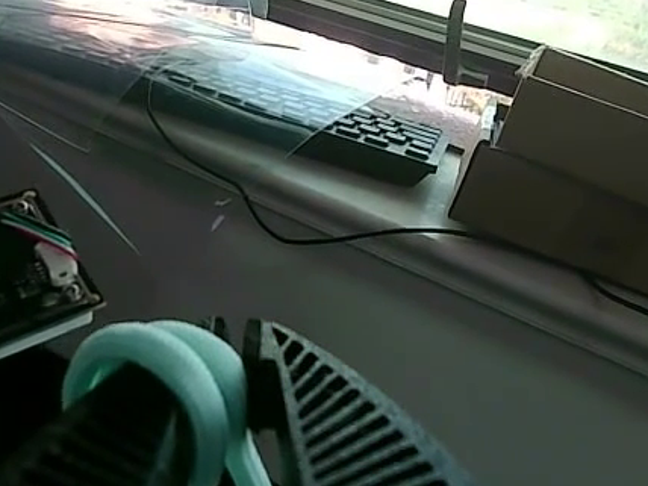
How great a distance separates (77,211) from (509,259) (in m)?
0.296

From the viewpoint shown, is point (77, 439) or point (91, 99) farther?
point (91, 99)

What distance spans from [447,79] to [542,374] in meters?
0.334

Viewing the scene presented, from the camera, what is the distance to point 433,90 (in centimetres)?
53.9

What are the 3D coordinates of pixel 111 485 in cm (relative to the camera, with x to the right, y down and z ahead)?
(-2.9, 3.3, 9.1)

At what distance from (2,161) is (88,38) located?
0.136 metres

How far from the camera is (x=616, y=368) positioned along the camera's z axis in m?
0.340

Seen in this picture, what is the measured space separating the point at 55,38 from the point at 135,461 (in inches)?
15.37

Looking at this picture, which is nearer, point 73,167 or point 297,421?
point 297,421

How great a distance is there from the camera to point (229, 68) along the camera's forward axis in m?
0.451

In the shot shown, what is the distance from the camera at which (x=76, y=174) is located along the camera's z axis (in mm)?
455

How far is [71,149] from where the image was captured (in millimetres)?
437

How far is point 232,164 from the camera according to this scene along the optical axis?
390 millimetres

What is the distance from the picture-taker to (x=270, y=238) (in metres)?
0.399

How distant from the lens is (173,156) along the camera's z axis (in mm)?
406

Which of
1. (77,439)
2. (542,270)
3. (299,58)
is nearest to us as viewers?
(77,439)

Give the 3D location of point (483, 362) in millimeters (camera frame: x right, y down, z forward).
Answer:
(85, 63, 371)

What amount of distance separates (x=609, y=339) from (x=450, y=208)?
3.78 inches

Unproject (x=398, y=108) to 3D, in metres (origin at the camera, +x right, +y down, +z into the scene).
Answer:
(0.051, -0.092, 0.468)

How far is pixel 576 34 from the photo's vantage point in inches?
23.52

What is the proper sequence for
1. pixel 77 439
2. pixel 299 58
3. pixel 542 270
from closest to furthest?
pixel 77 439
pixel 542 270
pixel 299 58

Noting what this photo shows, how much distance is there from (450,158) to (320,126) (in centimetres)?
9.2

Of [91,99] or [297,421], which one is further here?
[91,99]
